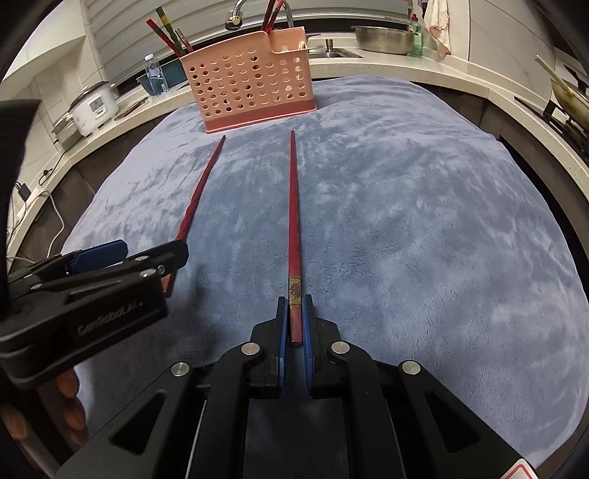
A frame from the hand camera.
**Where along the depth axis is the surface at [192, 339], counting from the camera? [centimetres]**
12 centimetres

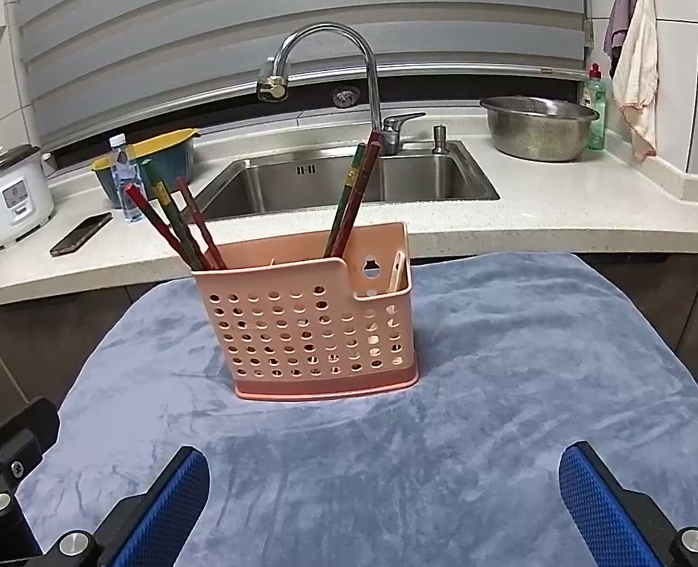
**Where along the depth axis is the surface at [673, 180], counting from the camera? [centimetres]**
65 centimetres

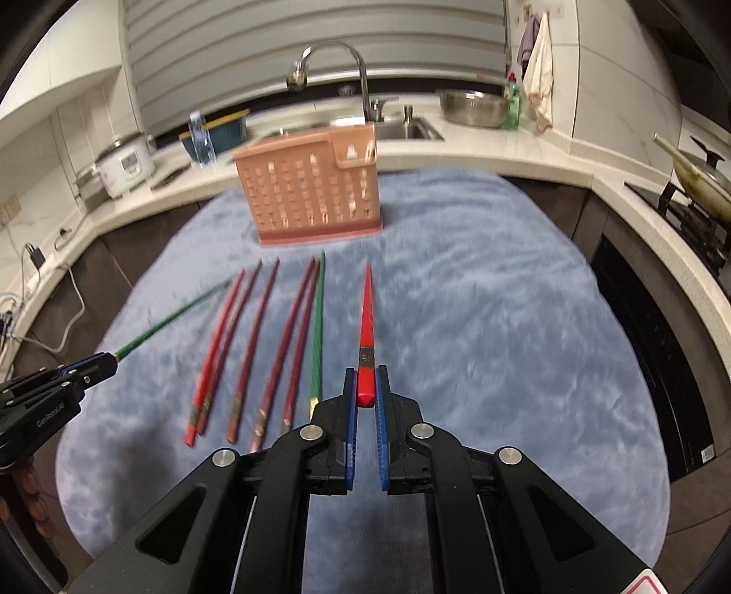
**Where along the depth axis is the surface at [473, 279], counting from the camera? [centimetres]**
29 centimetres

